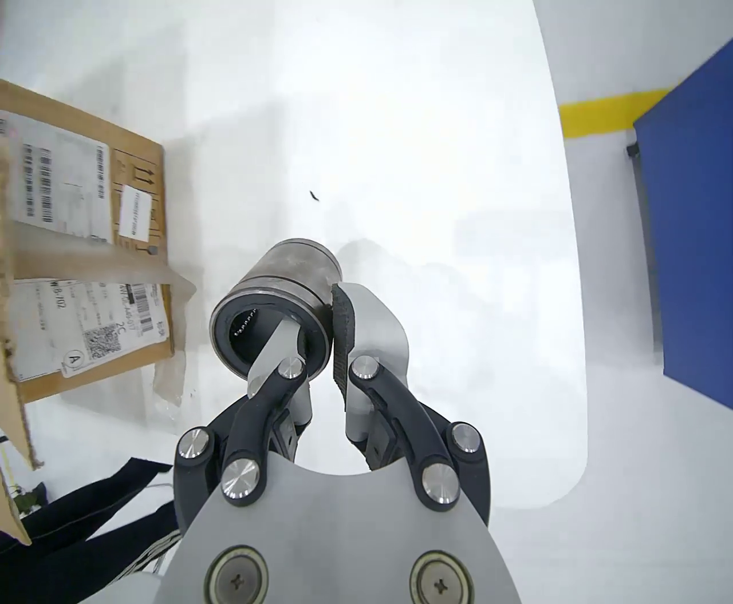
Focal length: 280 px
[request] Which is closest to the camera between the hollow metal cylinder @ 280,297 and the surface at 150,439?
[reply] The hollow metal cylinder @ 280,297 is closest.
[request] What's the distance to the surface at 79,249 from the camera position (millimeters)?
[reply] 233 millimeters or so.
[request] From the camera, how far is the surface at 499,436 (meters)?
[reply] It's 0.212 meters away.
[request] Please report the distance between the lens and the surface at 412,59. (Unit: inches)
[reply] I'd estimate 8.2 inches.
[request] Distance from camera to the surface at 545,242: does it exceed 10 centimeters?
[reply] Yes.
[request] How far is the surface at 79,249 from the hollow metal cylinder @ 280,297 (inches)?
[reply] That's roughly 9.6 inches.
